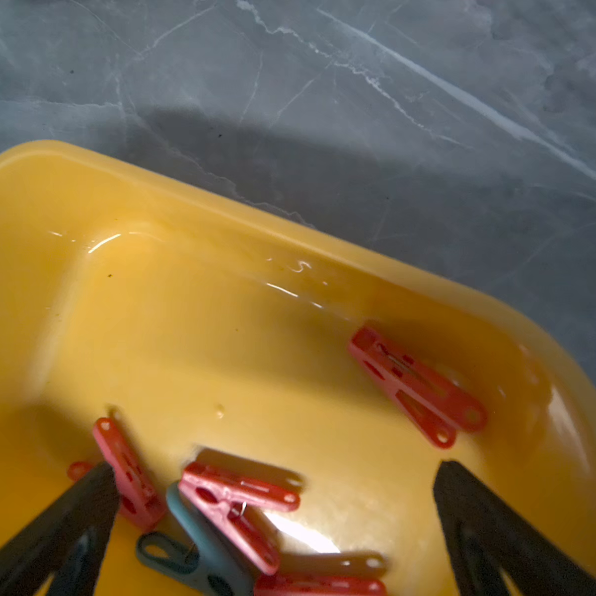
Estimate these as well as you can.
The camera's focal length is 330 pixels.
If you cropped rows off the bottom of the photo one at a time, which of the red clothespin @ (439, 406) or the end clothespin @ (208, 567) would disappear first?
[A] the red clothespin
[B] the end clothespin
[B] the end clothespin
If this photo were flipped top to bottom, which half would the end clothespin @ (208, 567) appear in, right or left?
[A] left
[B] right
[A] left
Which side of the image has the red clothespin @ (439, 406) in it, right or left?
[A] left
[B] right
[B] right
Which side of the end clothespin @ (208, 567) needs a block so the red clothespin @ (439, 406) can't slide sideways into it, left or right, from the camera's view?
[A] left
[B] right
[B] right
